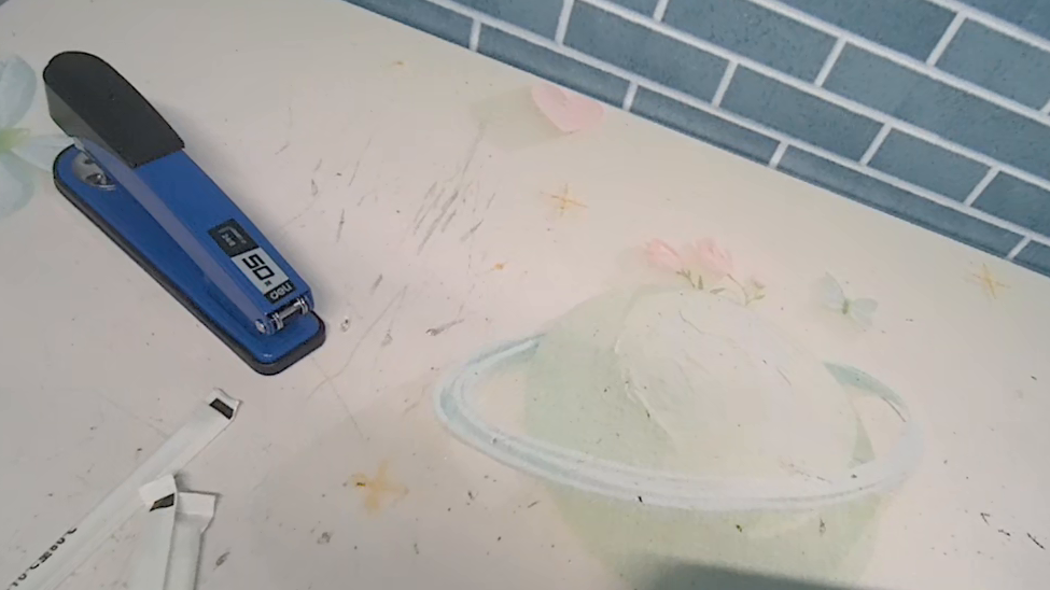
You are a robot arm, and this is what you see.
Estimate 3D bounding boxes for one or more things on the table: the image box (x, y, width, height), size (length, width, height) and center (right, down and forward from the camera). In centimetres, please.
1. blue stapler: [43, 52, 282, 323]; [15.1, 3.0, 5.8]; [-15.2, -3.0, 34.1] cm

